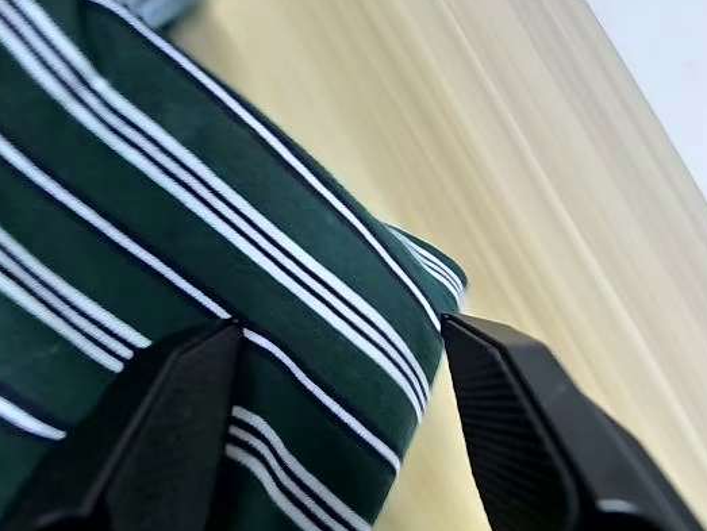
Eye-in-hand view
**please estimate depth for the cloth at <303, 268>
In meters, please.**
0.104 meters.

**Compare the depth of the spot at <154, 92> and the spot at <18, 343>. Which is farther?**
The spot at <154, 92>.

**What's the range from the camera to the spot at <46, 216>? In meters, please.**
0.087 meters.

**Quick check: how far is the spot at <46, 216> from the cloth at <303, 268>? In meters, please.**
0.056 meters.

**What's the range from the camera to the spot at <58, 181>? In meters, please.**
0.090 meters.

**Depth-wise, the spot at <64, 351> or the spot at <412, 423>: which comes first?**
The spot at <64, 351>.

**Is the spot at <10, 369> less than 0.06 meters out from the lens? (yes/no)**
No.

